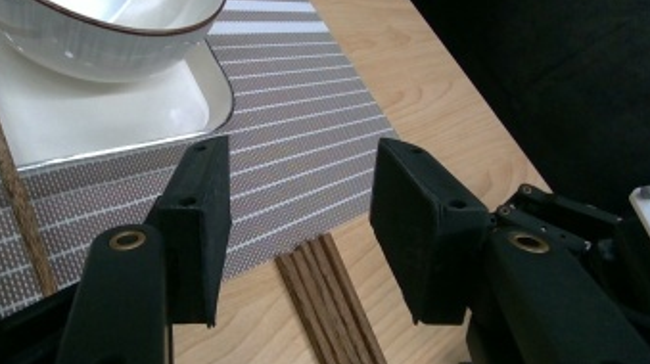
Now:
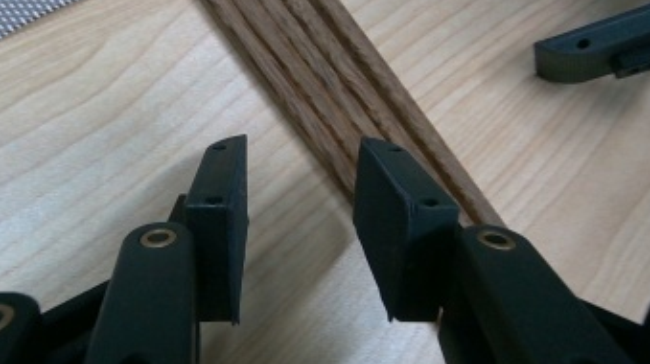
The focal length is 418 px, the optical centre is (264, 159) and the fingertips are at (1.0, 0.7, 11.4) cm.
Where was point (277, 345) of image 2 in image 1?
out of view
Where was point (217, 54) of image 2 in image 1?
[295, 332]
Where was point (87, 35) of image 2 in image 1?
[227, 306]
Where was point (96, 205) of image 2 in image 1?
out of view
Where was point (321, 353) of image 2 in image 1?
out of view
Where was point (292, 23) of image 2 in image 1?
[339, 323]
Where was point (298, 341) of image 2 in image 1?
out of view
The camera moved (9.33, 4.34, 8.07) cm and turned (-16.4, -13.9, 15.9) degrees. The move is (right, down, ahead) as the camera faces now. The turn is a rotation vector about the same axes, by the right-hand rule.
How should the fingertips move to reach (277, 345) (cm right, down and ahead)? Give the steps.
Match in image 1: out of view, so can't triangulate
Estimated depth: about 10.1 cm
Right of the camera = (x - centre x) * depth / focal length = (277 - 264) * 10.1 / 418 = 0.3 cm
Down from the camera = (y - centre y) * depth / focal length = (345 - 159) * 10.1 / 418 = 4.5 cm
Offset = (right, down, depth) - fingertips = (0.3, 4.5, 10.1) - (1.0, 0.7, 11.4) = (-0.7, 3.8, -1.3) cm
Between the fingers? no
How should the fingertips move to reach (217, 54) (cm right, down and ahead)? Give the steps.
Match in image 1: (295, 332)
Lens distortion: small
Without the rotation = (295, 332) rotated by (16.4, 13.9, -15.9) degrees = (425, 182)
Disparity in x = 425 - 217 = 208 px
Pixels from centre = 425 - 264 = 161 px
Depth = (focal length * move right - pixels from centre * move ahead) / disparity = (418 * 9.33 - 161 * 8.07) / 208 = (3899.94 - 1299.27) / 208 = 2600.67 / 208 = 12.5 cm
Right of the camera = (x - centre x) * depth / focal length = (217 - 264) * 12.5 / 418 = -1.4 cm
Down from the camera = (y - centre y) * depth / focal length = (54 - 159) * 12.5 / 418 = -3.1 cm
Offset = (right, down, depth) - fingertips = (-1.4, -3.1, 12.5) - (1.0, 0.7, 11.4) = (-2.4, -3.8, 1.1) cm
Between the fingers? no
